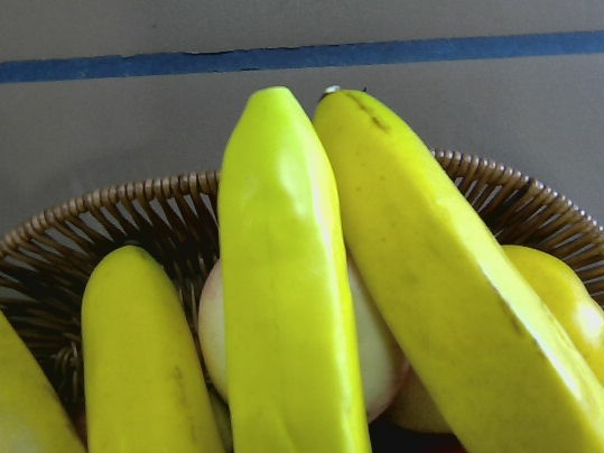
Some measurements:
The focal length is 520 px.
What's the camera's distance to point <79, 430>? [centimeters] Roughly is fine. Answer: approximately 17 cm
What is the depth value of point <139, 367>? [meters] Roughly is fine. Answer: approximately 0.16 m
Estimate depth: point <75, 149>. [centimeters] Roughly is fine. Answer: approximately 24 cm
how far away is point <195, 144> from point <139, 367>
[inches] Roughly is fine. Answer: approximately 4 in
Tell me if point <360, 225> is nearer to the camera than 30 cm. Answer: yes
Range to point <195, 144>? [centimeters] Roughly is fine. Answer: approximately 24 cm
